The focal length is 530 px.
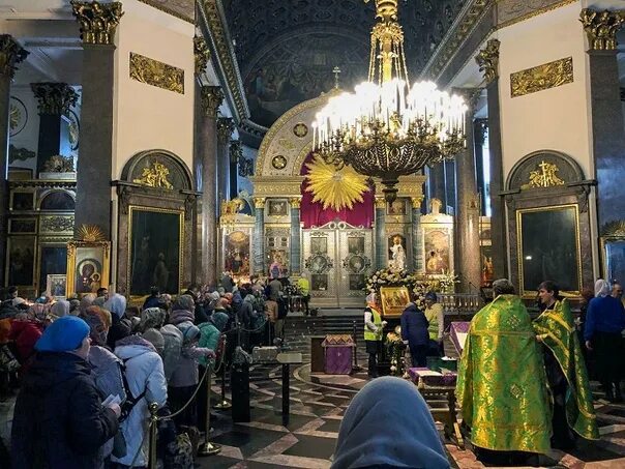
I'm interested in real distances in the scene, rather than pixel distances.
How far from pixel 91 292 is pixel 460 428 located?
774 centimetres

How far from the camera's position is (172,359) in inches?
200

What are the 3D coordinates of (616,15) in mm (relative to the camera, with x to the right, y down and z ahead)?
(7101, -5129, 12336)

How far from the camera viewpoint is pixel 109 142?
1162 centimetres

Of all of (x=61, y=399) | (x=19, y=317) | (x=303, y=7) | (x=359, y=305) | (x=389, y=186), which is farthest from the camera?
(x=303, y=7)

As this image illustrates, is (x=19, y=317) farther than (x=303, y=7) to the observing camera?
No

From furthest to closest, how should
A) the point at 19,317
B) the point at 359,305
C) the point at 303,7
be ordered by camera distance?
the point at 303,7 → the point at 359,305 → the point at 19,317

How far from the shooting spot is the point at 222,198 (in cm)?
2252

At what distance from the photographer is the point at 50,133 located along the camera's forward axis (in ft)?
53.7

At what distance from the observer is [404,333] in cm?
828

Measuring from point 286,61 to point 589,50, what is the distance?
18915mm

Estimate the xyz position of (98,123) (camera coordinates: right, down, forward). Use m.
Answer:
(-4.69, -2.43, 11.57)

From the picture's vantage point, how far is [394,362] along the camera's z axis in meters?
9.49

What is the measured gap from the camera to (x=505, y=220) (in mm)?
13734

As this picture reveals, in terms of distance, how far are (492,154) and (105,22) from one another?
10124 mm

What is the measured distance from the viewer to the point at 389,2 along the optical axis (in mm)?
8312

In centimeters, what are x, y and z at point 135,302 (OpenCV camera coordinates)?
(-392, 151, 1164)

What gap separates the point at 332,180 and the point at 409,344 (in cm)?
1548

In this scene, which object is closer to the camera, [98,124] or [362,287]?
[98,124]

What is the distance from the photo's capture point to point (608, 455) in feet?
18.7

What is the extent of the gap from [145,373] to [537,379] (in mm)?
3825

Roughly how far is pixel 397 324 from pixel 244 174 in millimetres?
19889

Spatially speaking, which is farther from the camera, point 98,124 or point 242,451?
point 98,124
